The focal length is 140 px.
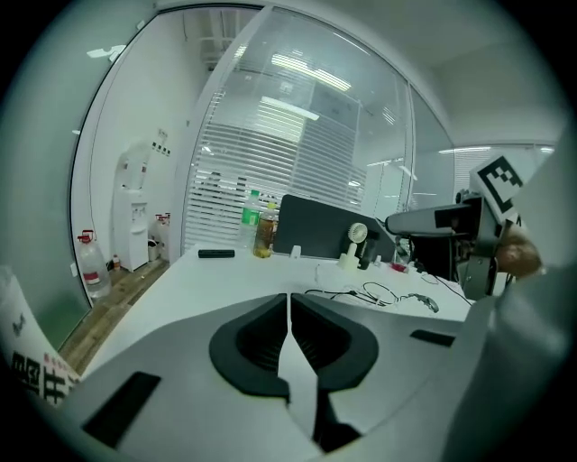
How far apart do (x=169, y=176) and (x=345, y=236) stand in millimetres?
2653

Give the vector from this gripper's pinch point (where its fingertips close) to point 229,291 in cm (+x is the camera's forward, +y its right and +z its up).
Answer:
(16.8, -14.0, -8.4)

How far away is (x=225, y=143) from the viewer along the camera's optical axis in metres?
0.46

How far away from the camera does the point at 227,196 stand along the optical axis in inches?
19.93

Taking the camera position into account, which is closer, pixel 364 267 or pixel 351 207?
pixel 364 267

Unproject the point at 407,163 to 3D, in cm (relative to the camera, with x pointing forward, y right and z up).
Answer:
(74.1, 86.0, 48.1)

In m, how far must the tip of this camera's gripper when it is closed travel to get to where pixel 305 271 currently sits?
0.37

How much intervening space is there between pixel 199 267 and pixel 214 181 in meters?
0.33

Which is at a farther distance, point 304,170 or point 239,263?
point 304,170

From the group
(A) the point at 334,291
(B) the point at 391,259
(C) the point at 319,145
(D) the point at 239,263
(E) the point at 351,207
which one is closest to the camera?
(A) the point at 334,291

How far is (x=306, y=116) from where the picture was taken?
1.742ft

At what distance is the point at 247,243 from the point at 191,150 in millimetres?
417

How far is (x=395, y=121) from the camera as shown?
680 millimetres

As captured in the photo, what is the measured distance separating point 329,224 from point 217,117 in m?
0.66

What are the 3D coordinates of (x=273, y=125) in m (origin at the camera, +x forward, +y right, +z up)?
(0.501, -0.063, 0.449)

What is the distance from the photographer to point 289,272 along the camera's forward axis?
43.9cm

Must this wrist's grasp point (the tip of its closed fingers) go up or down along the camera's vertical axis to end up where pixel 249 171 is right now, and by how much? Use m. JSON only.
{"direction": "up", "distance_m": 0.288}

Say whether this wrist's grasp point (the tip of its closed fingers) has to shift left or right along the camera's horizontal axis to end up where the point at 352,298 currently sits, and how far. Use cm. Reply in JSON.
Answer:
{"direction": "right", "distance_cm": 17.6}

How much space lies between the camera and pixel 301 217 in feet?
1.77

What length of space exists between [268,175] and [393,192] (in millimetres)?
823

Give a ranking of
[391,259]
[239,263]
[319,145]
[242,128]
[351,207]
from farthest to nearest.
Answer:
[391,259], [351,207], [319,145], [242,128], [239,263]

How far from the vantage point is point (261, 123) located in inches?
19.08

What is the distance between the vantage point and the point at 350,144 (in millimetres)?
618

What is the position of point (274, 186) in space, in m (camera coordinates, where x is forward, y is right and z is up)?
(0.553, -0.057, 0.184)

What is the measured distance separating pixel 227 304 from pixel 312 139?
0.69m

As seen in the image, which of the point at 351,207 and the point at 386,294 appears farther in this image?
the point at 351,207

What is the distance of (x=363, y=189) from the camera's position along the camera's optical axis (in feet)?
2.26
